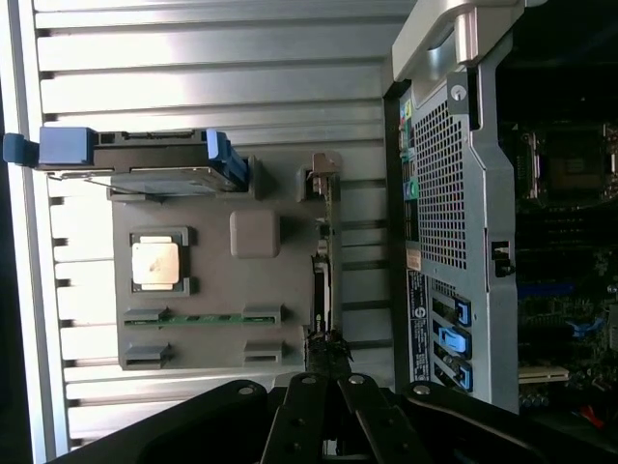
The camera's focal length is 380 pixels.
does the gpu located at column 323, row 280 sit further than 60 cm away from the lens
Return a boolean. false
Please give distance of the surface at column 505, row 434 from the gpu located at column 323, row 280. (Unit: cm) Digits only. 22.1
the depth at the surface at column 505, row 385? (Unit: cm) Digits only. 21.0
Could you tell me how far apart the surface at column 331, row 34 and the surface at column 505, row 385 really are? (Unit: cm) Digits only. 33.2
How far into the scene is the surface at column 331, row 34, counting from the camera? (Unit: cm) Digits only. 36.7
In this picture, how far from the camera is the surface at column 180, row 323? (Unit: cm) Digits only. 34.1
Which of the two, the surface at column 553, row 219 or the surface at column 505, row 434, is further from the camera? surface at column 553, row 219
